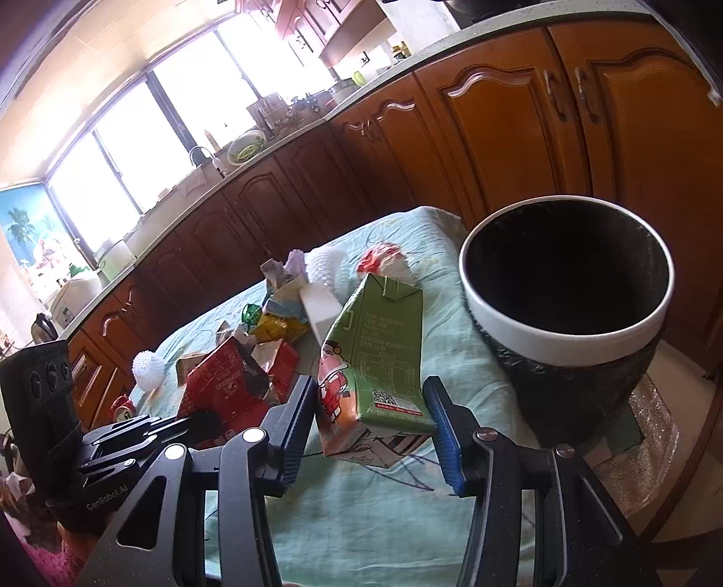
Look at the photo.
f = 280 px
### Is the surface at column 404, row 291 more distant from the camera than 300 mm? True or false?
False.

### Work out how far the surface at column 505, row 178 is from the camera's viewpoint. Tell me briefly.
The camera is 628 mm from the surface at column 505, row 178.

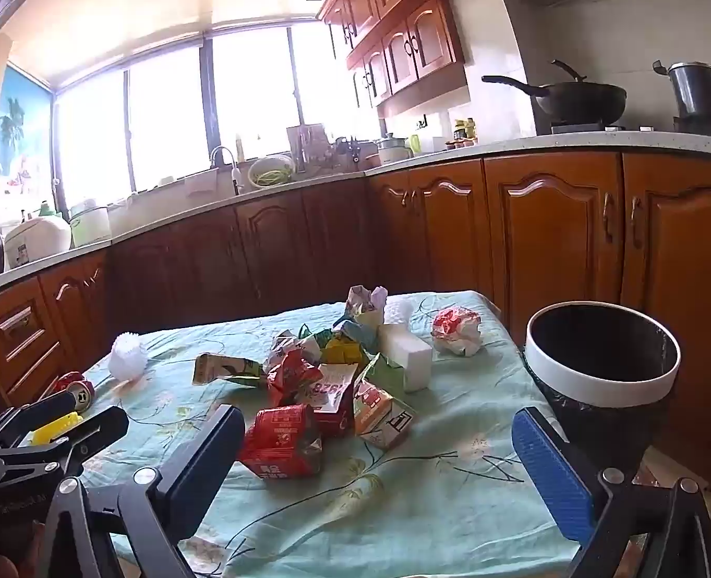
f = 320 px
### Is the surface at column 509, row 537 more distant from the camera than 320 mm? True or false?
False.

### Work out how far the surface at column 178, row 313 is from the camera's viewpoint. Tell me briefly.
The camera is 1491 mm from the surface at column 178, row 313.

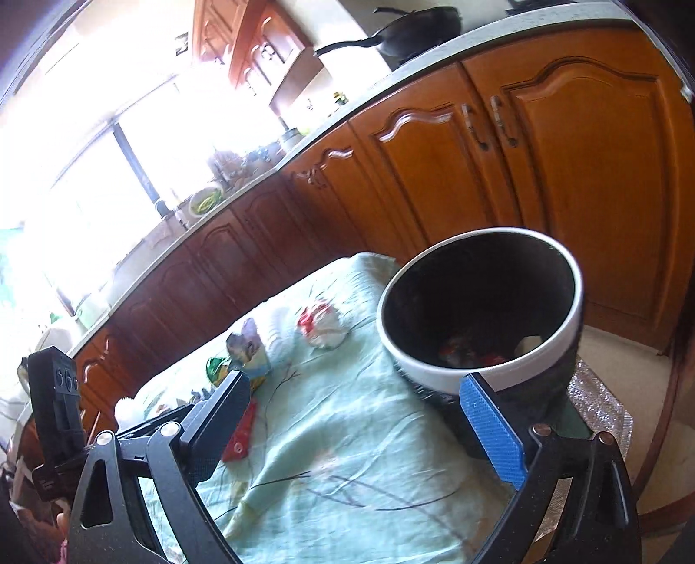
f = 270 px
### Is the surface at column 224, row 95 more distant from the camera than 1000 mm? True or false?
True.

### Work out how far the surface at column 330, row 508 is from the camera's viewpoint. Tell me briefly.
The camera is 157 mm from the surface at column 330, row 508.

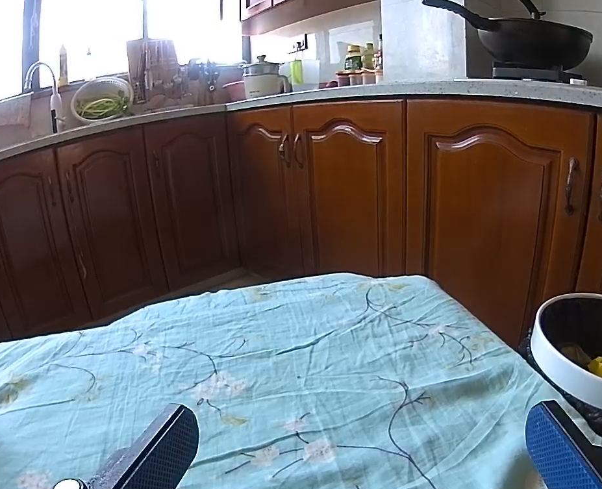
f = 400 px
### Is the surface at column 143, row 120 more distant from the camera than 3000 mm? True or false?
False.

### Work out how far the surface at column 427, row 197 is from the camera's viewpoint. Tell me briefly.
The camera is 930 mm from the surface at column 427, row 197.

